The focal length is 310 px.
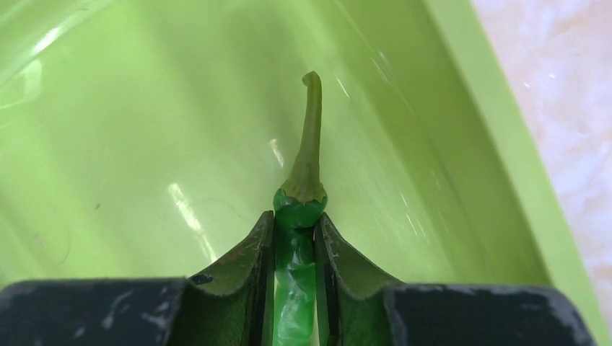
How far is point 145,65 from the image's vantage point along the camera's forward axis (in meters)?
0.15

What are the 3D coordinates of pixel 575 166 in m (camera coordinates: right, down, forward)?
(0.131, -0.004, 0.149)

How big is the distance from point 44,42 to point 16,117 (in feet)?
0.15

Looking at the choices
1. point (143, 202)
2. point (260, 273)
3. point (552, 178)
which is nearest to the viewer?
point (260, 273)

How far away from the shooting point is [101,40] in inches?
5.92

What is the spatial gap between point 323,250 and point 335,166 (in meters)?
0.07

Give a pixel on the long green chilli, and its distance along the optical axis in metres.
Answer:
(306,174), 0.127 metres

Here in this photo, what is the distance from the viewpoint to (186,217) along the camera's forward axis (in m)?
0.17

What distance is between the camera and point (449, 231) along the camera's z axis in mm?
161

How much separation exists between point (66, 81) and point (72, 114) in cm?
1.7

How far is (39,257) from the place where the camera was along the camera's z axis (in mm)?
187

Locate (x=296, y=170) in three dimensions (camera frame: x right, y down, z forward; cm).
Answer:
(-0.4, -0.2, 12.9)

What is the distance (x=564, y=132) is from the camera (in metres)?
0.15

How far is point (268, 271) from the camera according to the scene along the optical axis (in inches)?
3.13

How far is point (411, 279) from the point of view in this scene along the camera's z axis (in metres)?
0.17

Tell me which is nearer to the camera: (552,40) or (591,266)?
(552,40)

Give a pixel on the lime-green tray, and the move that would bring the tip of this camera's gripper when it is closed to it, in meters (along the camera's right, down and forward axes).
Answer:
[130,94], offset (-0.084, -0.061, 0.007)

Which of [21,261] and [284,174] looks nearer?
[284,174]

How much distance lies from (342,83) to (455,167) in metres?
0.07
